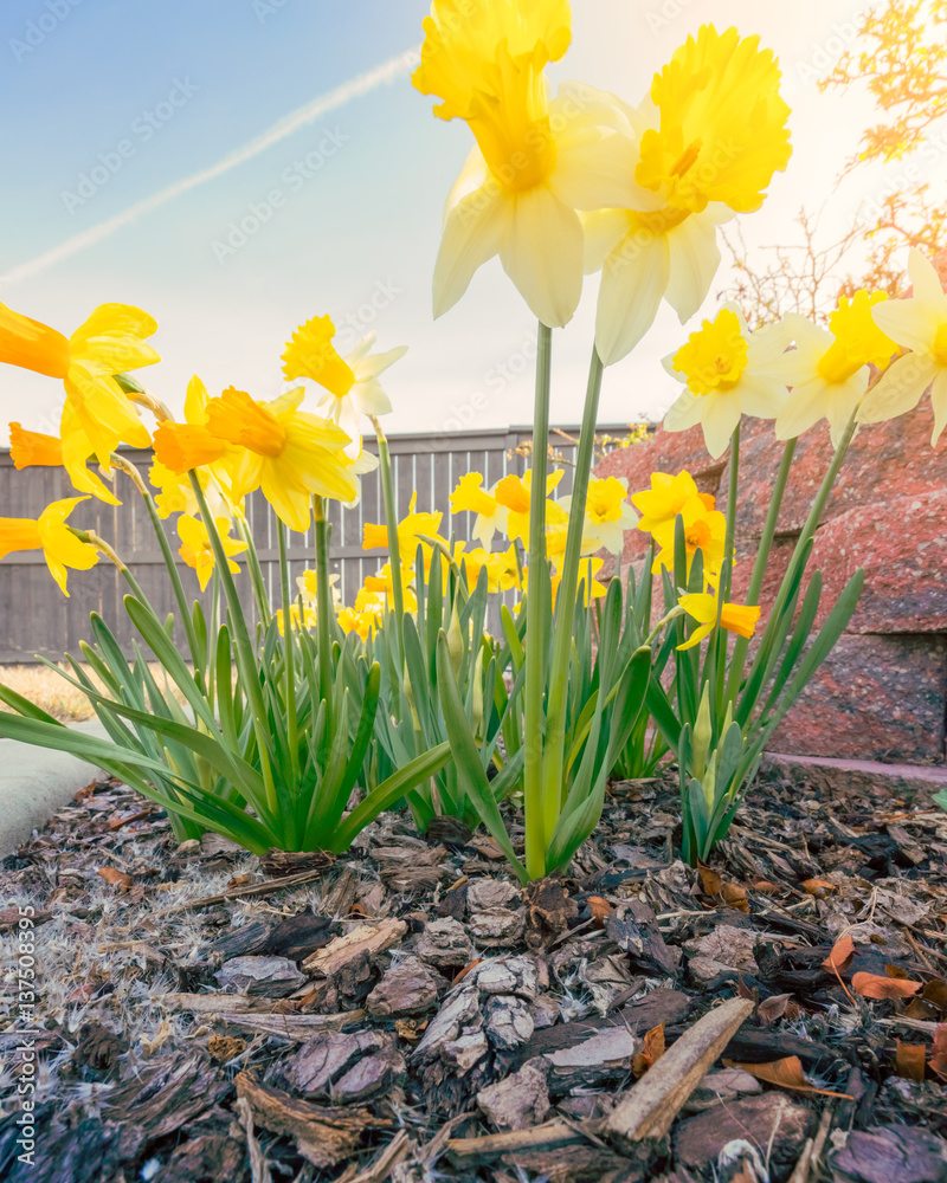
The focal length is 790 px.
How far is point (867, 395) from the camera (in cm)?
39.6
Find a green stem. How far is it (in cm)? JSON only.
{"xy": [538, 611], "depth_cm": 32.4}
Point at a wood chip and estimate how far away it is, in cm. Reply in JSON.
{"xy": [675, 1077], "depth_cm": 24.5}
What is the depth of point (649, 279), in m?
0.27
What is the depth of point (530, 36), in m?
0.24
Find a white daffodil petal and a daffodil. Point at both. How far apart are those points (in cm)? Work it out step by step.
White daffodil petal: at (545, 256), depth ~ 25.1 cm
Daffodil: at (687, 181), depth ~ 25.0 cm
Offset in the image plane ~ 5.0 cm
Depth offset = 25.1 - 25.0 = 0.1 cm
Distance = sqrt(offset in the image plane**2 + depth offset**2) = sqrt(5.0**2 + 0.1**2) = 5.0 cm
